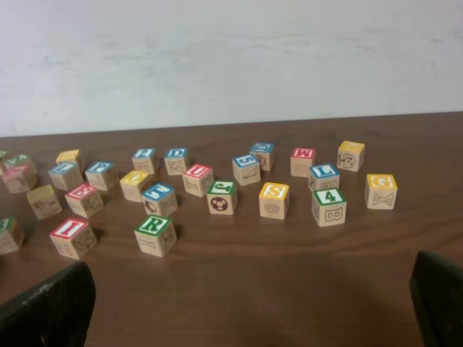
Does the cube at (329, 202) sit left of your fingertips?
no
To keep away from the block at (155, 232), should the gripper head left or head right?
right
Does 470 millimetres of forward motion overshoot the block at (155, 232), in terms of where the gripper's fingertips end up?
yes
